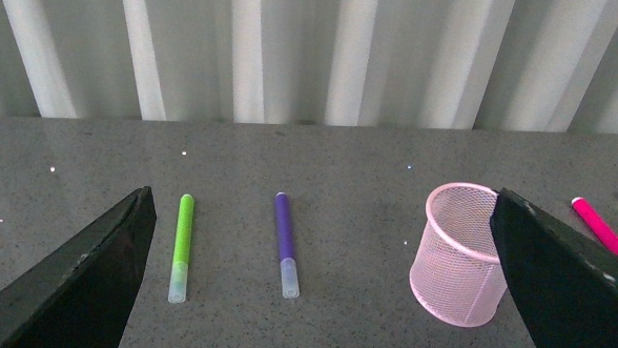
- The purple pen near [285, 242]: how far above or below the gripper axis, as the wrist camera sees it?
- 0.264 meters down
- Distance the end effector must still advance to draw even with the purple pen near [285, 242]?
- 0.238 meters
- Estimate how far the purple pen near [285, 242] sits to the left or right of the gripper tips.
- 0.005 meters left
